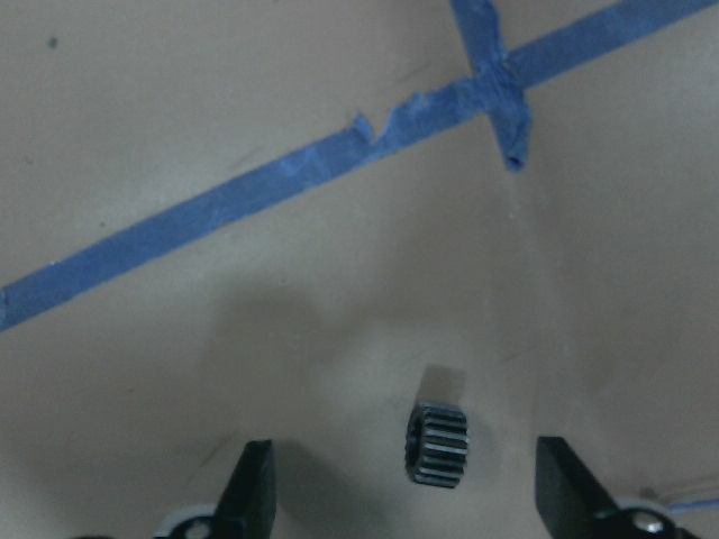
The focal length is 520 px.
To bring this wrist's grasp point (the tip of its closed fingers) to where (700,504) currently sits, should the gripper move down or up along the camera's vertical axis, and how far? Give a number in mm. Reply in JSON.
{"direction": "down", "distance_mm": 19}

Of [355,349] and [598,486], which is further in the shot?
[355,349]

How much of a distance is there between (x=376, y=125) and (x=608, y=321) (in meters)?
0.086

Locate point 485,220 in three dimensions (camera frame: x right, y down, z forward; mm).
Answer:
(32, -13, 138)

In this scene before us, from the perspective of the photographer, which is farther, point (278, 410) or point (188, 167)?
point (278, 410)

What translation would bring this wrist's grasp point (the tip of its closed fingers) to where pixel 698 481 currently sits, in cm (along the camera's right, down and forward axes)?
(9.6, 1.0, 0.7)

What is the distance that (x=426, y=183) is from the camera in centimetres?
13.4

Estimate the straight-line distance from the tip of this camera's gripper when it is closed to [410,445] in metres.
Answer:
0.013

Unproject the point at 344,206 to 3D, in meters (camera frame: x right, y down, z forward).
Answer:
(-0.005, -0.016, 0.135)

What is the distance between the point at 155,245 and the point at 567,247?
11.0 centimetres

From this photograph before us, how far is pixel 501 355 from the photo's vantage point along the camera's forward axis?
0.150 m

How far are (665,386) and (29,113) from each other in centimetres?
18.8

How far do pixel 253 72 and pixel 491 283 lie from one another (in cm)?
8.2

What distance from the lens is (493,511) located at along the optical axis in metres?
0.165

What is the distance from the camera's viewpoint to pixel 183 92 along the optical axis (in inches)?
4.90

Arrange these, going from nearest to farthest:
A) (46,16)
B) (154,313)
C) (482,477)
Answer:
(46,16), (154,313), (482,477)

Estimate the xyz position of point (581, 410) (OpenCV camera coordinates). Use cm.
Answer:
(6.5, 4.3, 15.7)

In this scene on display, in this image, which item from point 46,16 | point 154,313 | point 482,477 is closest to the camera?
point 46,16

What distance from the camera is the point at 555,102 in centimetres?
13.1

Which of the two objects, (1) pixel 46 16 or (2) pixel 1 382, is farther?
(2) pixel 1 382

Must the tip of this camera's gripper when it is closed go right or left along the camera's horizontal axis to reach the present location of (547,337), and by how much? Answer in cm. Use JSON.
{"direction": "right", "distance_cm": 4.1}

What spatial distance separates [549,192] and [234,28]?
3.49 inches

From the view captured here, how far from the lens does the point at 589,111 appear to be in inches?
5.21

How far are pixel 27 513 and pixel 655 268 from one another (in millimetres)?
196

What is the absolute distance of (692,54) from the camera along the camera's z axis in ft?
0.427

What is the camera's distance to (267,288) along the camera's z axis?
0.139m

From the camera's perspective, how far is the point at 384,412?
15.2 centimetres
